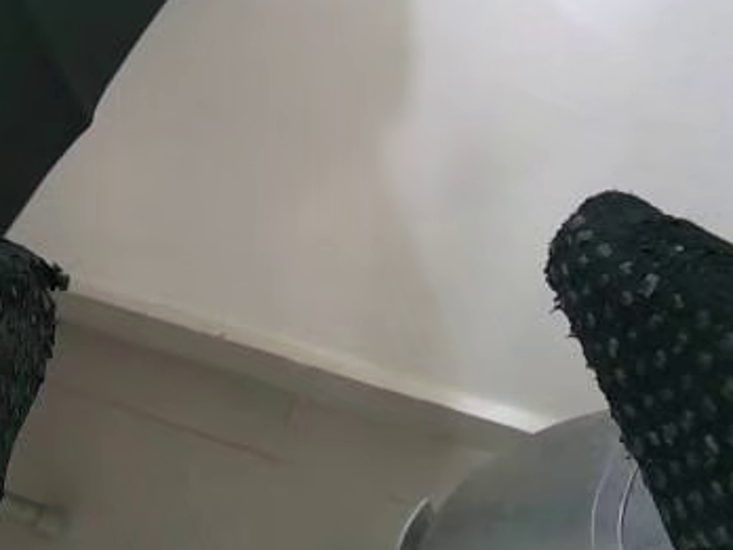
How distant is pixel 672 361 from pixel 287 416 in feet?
2.633

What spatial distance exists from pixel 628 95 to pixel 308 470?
18.90 inches

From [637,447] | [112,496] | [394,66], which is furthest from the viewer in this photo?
[112,496]

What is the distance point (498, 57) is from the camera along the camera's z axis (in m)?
0.549

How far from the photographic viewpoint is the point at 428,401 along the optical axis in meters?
0.881

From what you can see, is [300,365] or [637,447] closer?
[637,447]

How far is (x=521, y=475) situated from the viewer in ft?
1.280

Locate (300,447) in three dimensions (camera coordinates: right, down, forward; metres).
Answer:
(-0.066, 0.166, 0.862)

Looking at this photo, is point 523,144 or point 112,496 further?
point 112,496

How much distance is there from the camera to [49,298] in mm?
98

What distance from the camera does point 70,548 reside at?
82.9 centimetres

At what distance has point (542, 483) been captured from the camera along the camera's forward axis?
0.373 m

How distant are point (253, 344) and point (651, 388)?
2.694 ft

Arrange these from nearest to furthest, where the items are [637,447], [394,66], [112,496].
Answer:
[637,447], [394,66], [112,496]

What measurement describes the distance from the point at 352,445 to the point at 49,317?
2.569ft

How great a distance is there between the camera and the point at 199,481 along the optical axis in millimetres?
850

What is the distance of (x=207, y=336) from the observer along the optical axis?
89.5 centimetres

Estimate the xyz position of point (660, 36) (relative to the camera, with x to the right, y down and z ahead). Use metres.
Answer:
(0.167, -0.137, 0.509)

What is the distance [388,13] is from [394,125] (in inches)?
3.96

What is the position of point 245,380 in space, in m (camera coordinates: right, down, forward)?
(-0.123, 0.105, 0.879)

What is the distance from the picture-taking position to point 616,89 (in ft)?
1.800

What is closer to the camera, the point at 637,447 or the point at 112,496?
the point at 637,447

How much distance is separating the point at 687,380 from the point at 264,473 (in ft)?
2.635
